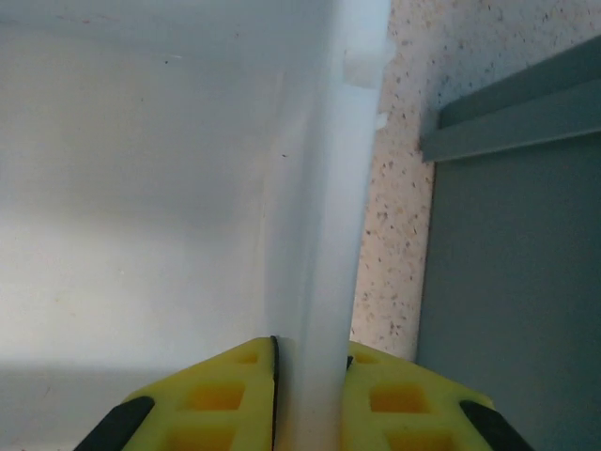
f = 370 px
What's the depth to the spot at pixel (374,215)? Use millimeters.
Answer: Approximately 169 millimeters
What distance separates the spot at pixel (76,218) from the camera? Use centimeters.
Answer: Approximately 12.8 centimeters
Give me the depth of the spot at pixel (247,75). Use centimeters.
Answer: Approximately 14.2 centimeters
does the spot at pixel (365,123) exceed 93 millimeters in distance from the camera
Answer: Nope
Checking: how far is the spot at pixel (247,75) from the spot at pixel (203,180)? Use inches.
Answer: Approximately 1.8 inches
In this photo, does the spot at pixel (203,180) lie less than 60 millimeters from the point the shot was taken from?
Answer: Nope
